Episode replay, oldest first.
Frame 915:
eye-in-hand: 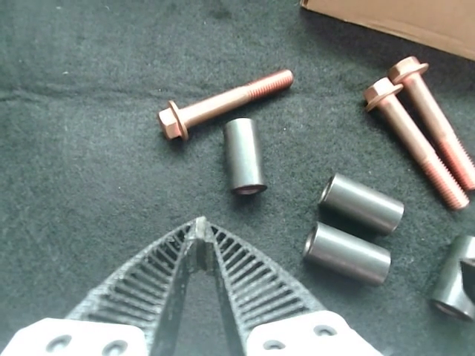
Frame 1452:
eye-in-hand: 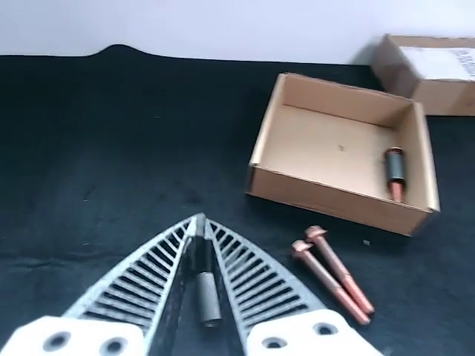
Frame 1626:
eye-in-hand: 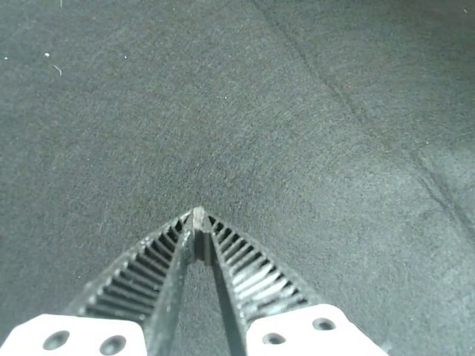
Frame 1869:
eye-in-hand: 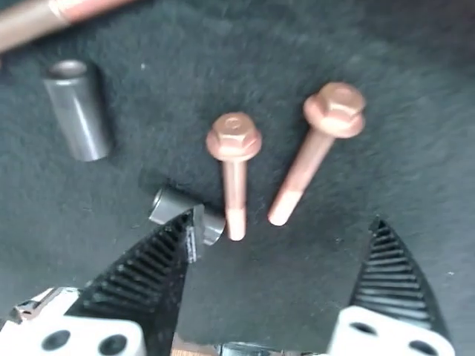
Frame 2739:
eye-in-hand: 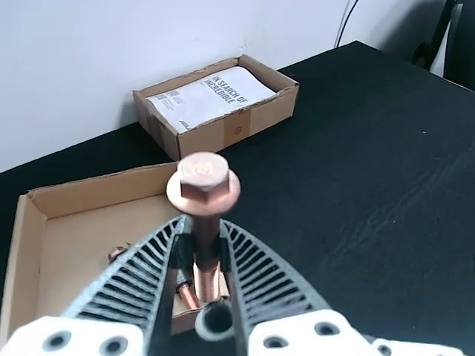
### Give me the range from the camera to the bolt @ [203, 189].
3.8 inches

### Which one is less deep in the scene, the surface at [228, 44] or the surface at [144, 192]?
the surface at [144, 192]

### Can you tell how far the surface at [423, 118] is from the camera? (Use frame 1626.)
8.4 inches

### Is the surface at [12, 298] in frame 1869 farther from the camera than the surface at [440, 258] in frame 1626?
yes

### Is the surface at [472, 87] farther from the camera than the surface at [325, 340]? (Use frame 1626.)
yes

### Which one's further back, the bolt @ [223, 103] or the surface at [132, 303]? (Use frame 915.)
the bolt @ [223, 103]

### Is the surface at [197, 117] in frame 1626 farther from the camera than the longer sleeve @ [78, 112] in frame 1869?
yes

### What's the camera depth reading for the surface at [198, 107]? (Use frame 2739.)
17.3 inches

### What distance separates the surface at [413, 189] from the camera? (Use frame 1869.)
5.1 inches

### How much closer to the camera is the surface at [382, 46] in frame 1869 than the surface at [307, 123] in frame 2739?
15.0 inches

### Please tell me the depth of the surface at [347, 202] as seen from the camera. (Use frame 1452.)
10.3 inches

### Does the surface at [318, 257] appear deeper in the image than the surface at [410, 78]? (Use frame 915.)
no

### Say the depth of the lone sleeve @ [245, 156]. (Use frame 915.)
6.2 inches

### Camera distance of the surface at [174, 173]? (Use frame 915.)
6.6 inches

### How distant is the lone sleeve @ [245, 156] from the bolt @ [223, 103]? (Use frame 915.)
1.3 inches

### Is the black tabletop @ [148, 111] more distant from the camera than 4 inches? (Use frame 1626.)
yes

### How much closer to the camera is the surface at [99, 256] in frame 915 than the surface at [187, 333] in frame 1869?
4.1 inches

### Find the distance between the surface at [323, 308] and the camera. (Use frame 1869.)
7.8 inches

